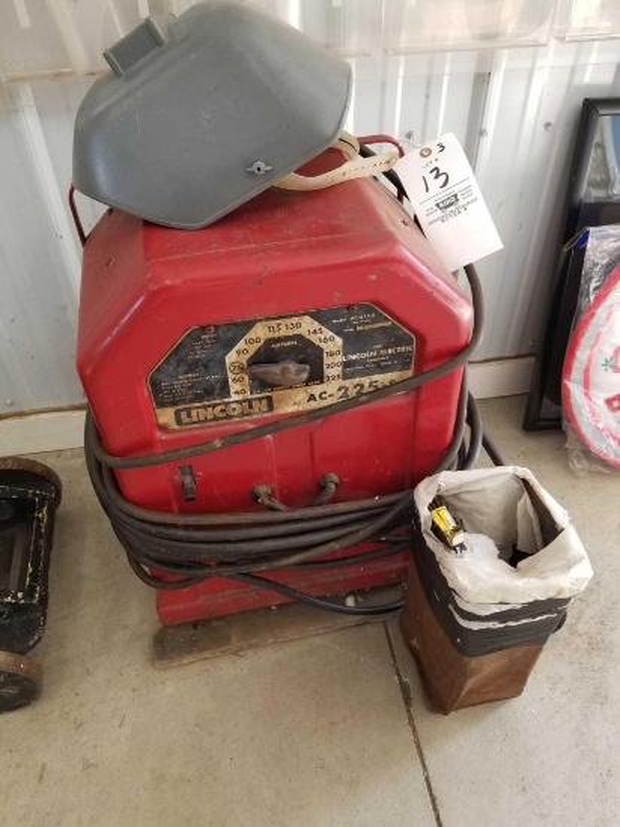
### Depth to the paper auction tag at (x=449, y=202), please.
Looks like 113.6 cm.

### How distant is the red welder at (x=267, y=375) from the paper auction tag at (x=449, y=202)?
They're about 31.8 cm apart.

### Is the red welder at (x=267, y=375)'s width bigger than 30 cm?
Yes

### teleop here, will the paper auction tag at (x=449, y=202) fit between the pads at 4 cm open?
No

